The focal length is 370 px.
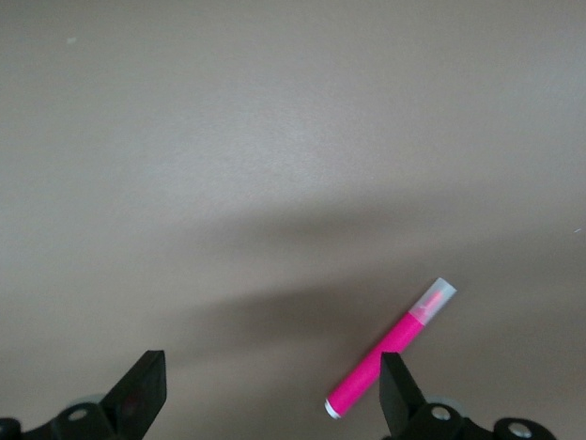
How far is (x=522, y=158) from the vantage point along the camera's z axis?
0.852ft

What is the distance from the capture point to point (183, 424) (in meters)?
0.276

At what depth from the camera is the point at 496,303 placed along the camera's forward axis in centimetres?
27.0

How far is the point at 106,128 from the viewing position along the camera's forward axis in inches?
10.06

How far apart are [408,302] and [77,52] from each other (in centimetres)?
29.4

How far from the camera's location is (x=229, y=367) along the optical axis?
0.272m

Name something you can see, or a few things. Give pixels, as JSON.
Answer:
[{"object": "pink marker", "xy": [377, 356]}]

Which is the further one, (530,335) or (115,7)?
(530,335)

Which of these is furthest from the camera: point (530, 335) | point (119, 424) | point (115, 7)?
point (530, 335)

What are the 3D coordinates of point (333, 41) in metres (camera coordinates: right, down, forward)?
(0.028, -0.123, 0.251)

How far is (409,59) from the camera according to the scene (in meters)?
0.253

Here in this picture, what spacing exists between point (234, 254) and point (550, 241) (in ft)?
0.767

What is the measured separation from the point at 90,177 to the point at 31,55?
9.1 cm

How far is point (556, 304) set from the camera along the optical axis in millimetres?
270

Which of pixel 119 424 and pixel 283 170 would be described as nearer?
pixel 119 424

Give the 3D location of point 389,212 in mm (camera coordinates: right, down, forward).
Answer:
(70, -5, 263)

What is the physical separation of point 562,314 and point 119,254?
13.10 inches

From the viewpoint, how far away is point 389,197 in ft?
0.858
